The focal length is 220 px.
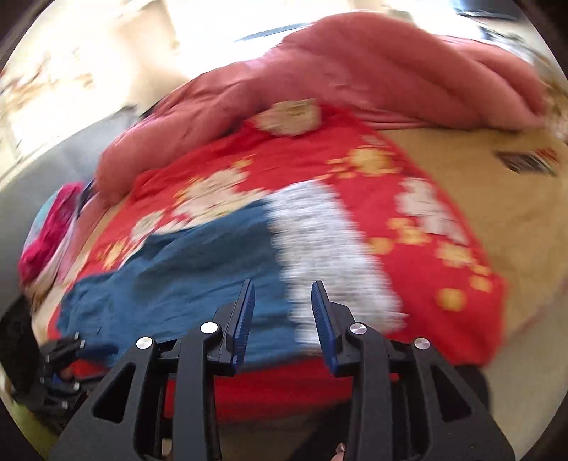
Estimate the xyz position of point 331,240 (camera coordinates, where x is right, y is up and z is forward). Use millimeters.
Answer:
(43, -6, 186)

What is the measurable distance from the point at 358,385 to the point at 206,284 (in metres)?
0.190

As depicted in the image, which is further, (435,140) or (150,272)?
(435,140)

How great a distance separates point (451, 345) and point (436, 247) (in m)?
0.082

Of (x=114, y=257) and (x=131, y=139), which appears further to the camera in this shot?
(x=131, y=139)

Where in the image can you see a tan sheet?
(479,199)

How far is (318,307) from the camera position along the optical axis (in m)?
0.095

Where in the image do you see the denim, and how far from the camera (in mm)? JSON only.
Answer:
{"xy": [169, 283], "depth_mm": 230}

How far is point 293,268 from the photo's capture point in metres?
0.185

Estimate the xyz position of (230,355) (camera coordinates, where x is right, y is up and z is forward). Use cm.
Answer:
(-1.8, -4.1, 6.5)

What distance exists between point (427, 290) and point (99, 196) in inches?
51.67

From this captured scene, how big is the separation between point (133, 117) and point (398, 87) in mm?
2250

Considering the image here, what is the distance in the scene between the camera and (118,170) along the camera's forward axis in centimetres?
70.4

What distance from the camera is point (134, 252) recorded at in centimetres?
36.4

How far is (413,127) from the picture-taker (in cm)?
37.0

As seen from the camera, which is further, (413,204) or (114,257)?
(114,257)

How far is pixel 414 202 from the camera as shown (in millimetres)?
199

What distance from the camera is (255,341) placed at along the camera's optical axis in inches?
5.81

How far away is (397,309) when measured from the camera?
0.130 metres
